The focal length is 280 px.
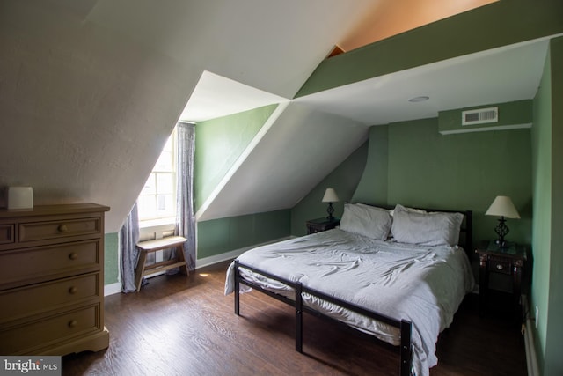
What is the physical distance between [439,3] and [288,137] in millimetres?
1900

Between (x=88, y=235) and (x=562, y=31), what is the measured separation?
3247mm

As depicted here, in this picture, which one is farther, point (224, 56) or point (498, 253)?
point (498, 253)

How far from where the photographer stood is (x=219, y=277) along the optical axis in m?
3.70

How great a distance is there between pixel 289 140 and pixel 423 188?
5.99ft

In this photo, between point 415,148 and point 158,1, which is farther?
point 415,148

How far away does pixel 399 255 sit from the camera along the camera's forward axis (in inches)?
109

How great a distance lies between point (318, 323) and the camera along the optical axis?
256cm

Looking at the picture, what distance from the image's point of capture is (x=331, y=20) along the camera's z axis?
226 cm

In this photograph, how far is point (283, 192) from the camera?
466 cm

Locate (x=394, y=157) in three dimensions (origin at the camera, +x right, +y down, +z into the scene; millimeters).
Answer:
(1547, -421, 3875)

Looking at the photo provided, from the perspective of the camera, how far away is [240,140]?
3318 mm

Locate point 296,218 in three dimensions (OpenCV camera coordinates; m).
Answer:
(0.29, 0.59, 5.41)

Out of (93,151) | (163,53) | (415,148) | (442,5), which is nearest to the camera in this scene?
(163,53)

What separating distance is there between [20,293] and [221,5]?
2.26 m

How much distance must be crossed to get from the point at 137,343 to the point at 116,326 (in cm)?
42

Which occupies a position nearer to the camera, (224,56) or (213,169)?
(224,56)

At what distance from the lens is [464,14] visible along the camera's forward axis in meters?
1.80

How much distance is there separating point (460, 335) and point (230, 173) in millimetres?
2775

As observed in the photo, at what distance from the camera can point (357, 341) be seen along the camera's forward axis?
90.4 inches

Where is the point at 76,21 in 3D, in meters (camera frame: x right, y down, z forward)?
(-1.07, -0.87, 1.48)

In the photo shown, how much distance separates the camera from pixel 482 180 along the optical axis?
3182mm

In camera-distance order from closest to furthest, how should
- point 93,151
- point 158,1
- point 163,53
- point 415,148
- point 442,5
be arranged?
point 158,1, point 163,53, point 93,151, point 442,5, point 415,148
